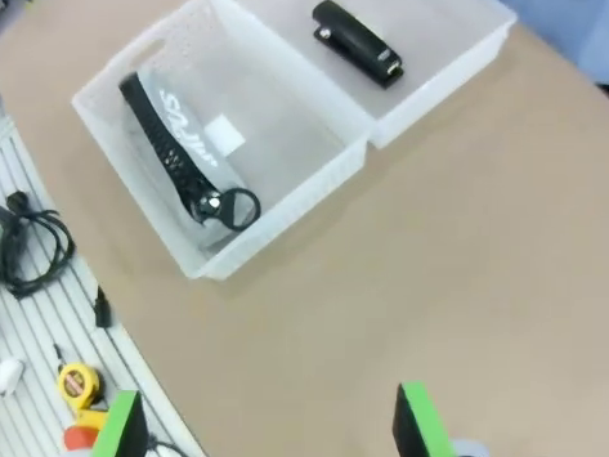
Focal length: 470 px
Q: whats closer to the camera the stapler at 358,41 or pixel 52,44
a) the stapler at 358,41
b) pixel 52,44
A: a)
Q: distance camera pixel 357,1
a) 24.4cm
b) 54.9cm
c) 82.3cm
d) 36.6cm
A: b)
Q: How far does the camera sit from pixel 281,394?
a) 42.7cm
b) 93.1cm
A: a)
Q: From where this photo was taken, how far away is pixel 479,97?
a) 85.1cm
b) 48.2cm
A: b)
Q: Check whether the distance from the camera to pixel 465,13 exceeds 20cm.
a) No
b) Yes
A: b)
